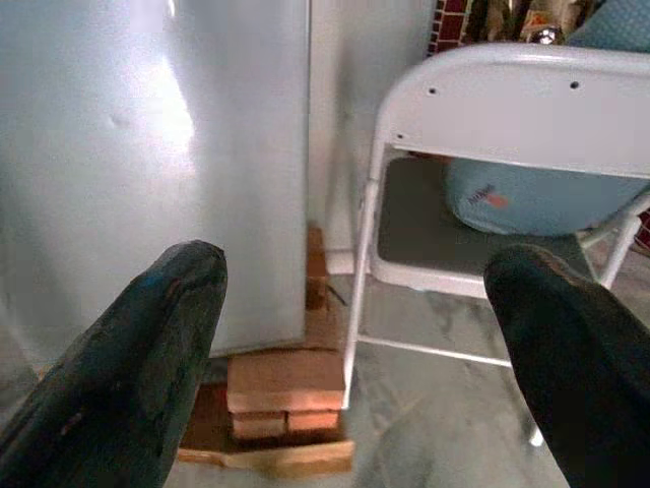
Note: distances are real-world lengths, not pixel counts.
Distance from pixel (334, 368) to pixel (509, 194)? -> 0.413m.
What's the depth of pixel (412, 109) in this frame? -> 0.511m.
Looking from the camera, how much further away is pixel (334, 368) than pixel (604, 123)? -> 0.257m.
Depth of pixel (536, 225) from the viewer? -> 0.696m.
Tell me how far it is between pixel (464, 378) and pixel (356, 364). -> 0.248m.
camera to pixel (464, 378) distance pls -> 0.938m.
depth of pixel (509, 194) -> 0.634m.
